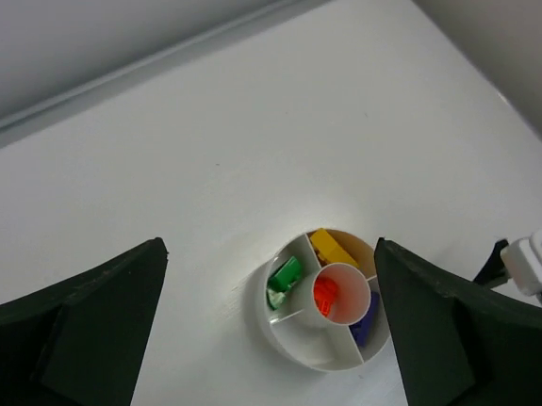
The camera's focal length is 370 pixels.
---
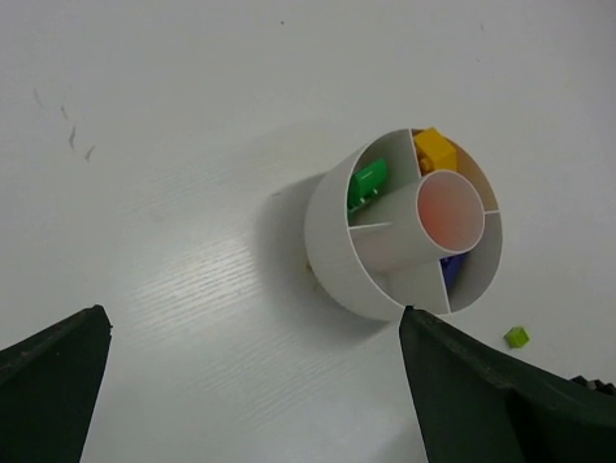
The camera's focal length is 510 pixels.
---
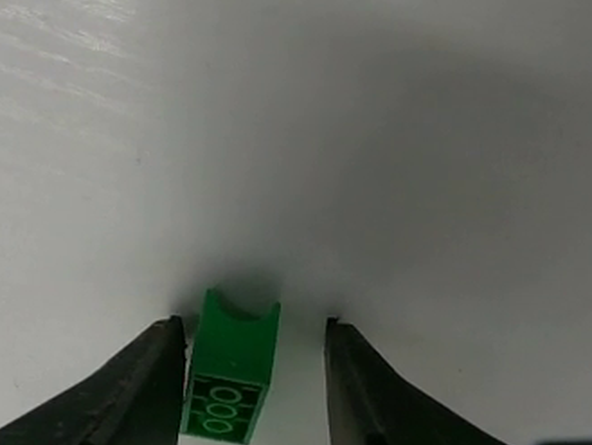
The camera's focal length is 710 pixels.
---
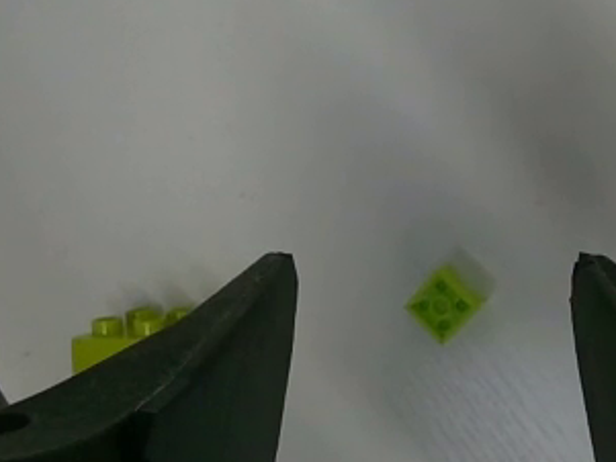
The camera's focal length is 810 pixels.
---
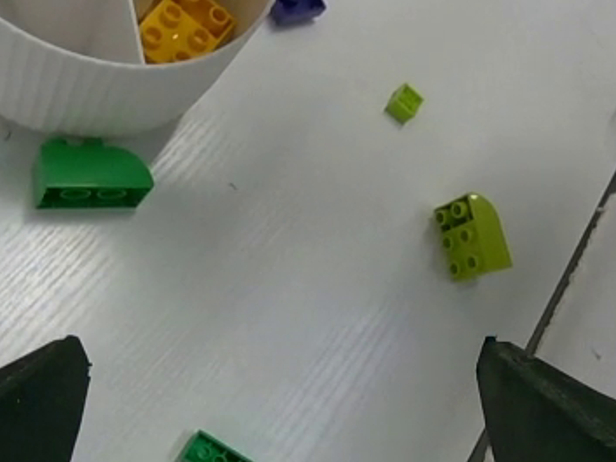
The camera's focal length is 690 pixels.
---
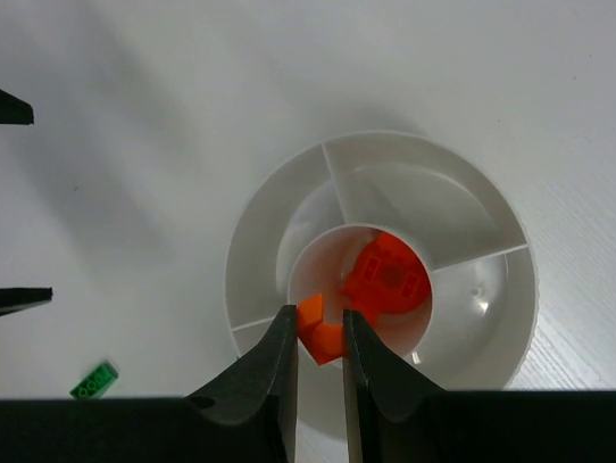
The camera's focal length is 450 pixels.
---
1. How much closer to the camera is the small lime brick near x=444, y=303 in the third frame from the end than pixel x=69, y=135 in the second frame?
6.0 in
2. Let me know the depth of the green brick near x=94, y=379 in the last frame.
13.9 in
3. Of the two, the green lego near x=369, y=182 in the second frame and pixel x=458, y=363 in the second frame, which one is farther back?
the green lego near x=369, y=182 in the second frame
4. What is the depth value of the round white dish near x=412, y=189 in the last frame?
11.5 in
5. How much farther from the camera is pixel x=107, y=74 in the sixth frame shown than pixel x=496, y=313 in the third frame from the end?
4.9 in
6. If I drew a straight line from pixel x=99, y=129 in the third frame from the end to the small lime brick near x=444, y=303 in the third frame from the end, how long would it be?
5.5 in
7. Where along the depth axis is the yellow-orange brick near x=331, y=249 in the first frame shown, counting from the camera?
15.1 in
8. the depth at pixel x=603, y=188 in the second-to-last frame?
19.8 in
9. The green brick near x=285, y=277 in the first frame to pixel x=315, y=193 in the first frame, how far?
6.3 in
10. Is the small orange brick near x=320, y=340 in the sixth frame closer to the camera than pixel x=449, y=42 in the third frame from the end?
yes
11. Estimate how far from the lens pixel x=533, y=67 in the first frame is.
26.4 in
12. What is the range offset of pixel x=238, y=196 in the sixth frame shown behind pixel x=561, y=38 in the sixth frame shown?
2.4 in
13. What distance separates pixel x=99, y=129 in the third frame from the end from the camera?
11.6 in
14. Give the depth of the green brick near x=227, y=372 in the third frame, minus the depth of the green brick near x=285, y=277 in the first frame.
-10.7 in
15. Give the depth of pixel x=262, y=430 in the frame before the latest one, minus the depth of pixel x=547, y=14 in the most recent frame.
2.4 in
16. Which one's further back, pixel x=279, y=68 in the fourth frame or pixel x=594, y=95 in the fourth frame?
pixel x=279, y=68 in the fourth frame
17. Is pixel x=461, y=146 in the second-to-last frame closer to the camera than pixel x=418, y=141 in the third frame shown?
no
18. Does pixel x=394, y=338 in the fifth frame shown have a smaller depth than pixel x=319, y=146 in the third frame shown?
no
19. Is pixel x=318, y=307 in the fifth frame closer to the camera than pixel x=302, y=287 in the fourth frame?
no
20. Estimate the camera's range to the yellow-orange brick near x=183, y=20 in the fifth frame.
12.4 in
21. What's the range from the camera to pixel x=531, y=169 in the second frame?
23.5 in
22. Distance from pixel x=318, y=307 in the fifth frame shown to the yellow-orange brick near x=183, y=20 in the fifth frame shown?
6.2 in
